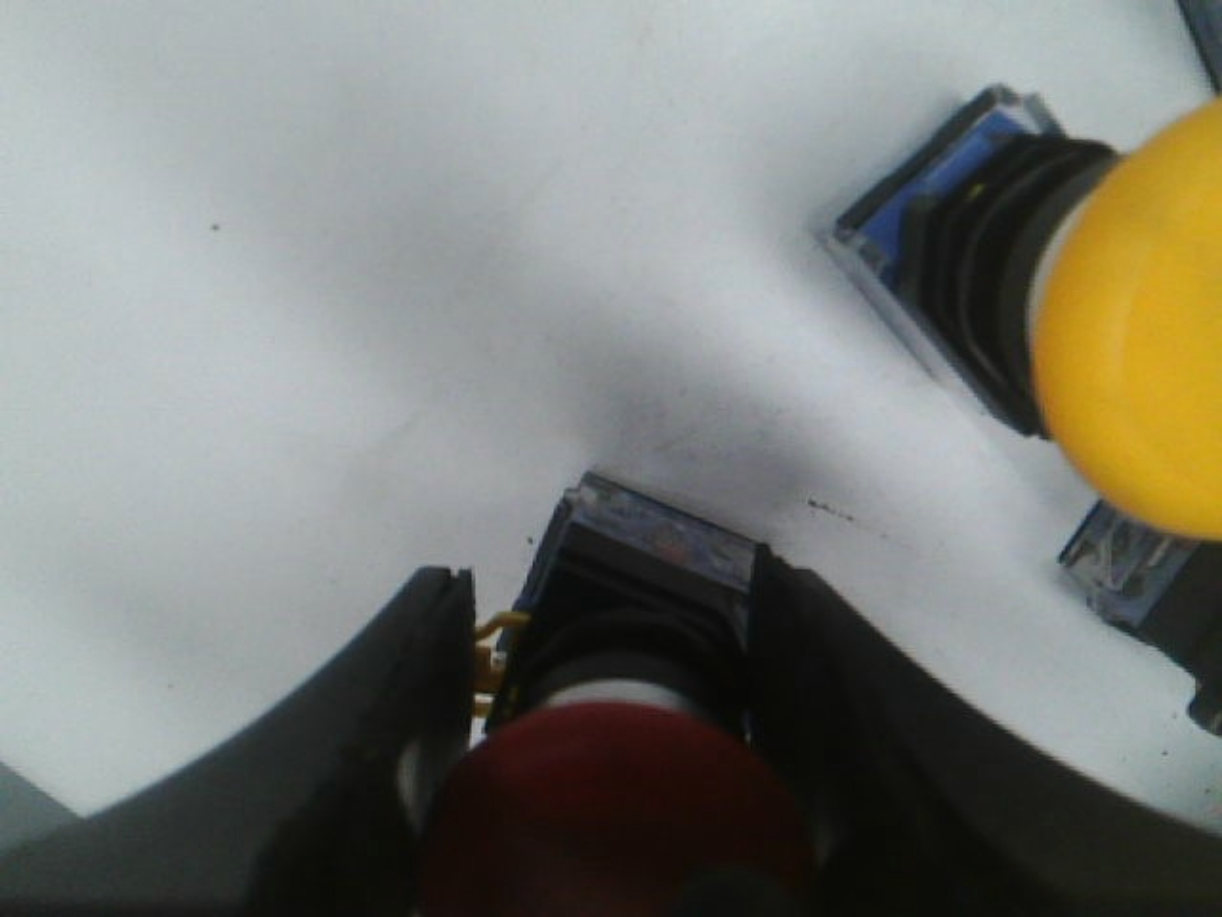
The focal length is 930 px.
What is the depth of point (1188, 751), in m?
0.174
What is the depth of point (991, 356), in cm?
11.0
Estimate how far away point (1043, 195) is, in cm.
10.0
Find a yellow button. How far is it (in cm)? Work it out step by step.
Position in the image: (1127, 348)
Edge pixels: (1127, 157), (1127, 512)
Span in the image = 512 − 157 = 355 px
Physical span ≈ 3.0 cm
Depth = focal length × physical span ÷ span in the image = 930 × 3.0 ÷ 355 = 7.9 cm
